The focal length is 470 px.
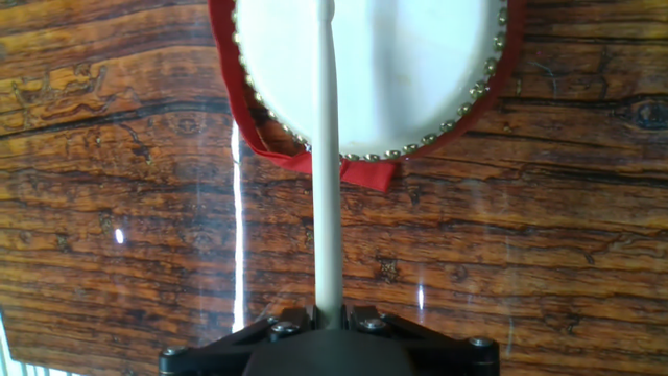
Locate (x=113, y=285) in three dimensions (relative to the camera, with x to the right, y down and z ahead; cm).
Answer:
(-25.8, 11.7, 54.6)

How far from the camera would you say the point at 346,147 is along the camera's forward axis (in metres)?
0.292

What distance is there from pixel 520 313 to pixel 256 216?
252 millimetres

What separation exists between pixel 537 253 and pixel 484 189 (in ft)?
0.215

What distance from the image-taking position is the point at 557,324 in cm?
38.7

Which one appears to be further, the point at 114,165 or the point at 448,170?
the point at 114,165

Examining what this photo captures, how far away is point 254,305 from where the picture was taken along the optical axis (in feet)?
1.597

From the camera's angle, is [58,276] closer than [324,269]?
No

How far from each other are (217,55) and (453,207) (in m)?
0.249

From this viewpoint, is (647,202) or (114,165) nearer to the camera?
(647,202)

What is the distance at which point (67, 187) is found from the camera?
531 millimetres

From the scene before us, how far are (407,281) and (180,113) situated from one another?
26.8 centimetres

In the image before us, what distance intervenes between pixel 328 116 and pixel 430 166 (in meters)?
0.231

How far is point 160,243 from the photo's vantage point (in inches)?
19.97

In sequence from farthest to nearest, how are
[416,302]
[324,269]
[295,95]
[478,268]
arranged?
[416,302], [478,268], [295,95], [324,269]

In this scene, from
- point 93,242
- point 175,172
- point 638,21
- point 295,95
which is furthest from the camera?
point 93,242

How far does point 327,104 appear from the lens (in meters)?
0.175

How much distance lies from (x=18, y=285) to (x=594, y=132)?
66.7cm

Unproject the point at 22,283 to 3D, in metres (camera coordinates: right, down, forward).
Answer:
(-0.398, 0.126, 0.598)

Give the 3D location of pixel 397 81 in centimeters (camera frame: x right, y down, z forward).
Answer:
(3.4, -5.7, 26.6)

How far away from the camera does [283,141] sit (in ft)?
1.407

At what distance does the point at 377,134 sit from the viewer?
27.9 centimetres

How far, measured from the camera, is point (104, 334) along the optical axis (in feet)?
1.875
